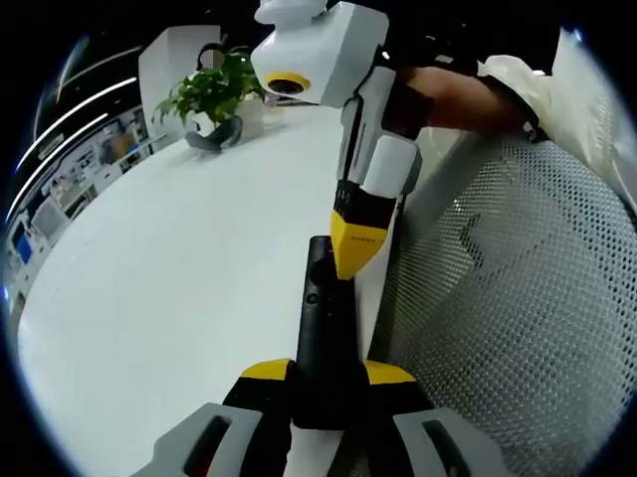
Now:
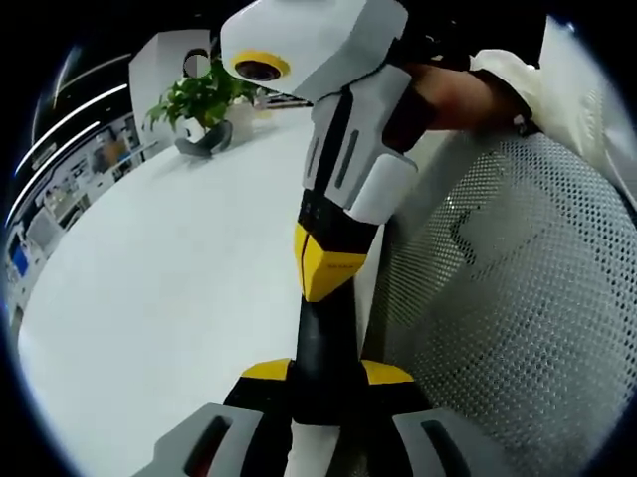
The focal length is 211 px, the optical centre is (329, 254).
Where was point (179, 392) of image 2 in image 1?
[184, 384]
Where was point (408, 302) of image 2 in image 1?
[416, 302]
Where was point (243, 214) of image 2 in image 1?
[253, 209]
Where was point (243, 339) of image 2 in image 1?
[251, 333]
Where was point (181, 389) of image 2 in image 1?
[186, 381]
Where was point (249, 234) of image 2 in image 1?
[259, 229]
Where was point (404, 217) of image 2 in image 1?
[414, 216]
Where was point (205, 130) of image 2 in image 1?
[215, 125]
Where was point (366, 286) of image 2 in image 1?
[372, 286]
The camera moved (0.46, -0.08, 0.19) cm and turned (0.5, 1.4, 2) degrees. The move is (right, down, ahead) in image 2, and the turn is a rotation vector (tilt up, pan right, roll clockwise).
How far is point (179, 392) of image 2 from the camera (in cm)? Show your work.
Same point in image 1: (184, 384)
Lens distortion: too large to triangulate
Estimated depth ≈ 10.1 cm
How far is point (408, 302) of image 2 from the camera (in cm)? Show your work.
Same point in image 1: (416, 302)
Lens distortion: too large to triangulate
Estimated depth ≈ 15.1 cm
